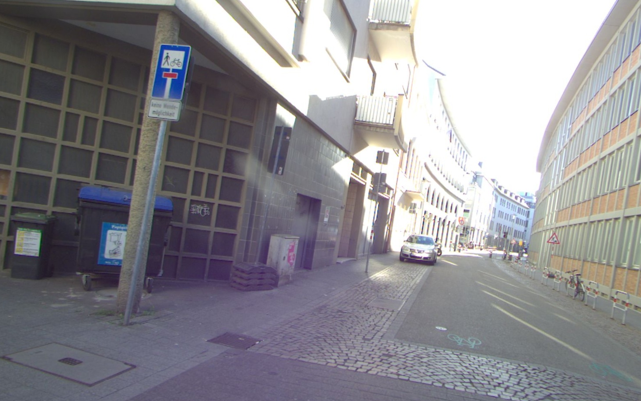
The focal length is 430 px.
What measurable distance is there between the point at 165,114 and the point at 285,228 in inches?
194

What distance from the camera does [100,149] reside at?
7416 millimetres

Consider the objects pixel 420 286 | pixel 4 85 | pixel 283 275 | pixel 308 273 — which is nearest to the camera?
pixel 4 85

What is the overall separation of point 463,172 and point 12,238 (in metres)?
68.7

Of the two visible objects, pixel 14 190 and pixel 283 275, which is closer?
pixel 14 190

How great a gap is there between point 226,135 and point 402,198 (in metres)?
21.5

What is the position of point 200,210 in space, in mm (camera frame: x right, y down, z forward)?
(-2192, 192, 8149)

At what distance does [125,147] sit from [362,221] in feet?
37.0

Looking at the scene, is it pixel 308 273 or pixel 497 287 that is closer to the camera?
pixel 308 273

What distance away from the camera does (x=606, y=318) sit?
11866 mm

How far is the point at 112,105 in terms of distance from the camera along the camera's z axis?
294 inches

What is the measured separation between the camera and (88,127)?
288 inches

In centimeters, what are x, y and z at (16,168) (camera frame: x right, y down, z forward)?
(-450, -44, 687)

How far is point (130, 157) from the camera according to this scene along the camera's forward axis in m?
7.55

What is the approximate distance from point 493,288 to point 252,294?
31.5ft

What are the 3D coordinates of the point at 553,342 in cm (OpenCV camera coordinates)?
(403, 235, 702)

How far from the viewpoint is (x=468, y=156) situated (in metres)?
71.0

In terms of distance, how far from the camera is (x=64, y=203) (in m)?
7.20

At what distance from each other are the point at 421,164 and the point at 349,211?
2148 centimetres

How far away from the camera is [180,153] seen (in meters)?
7.94

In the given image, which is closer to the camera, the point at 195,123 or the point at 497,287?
the point at 195,123

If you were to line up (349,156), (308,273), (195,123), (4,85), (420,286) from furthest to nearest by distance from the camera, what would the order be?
(349,156) > (420,286) > (308,273) > (195,123) > (4,85)

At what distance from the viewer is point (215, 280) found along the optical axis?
326 inches
